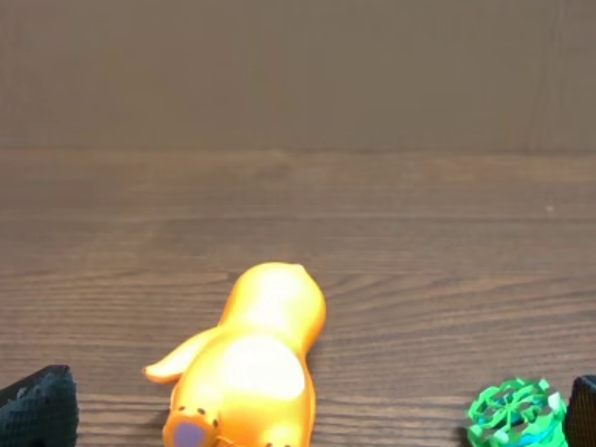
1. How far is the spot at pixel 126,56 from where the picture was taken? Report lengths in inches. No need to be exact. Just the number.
22
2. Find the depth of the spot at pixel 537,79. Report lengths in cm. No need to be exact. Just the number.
55
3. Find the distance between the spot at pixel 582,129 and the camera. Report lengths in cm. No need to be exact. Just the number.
57
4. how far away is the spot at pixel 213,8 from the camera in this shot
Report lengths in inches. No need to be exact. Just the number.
21
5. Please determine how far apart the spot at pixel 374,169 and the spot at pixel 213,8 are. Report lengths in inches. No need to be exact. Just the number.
10
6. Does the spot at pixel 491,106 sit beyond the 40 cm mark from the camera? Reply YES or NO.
YES
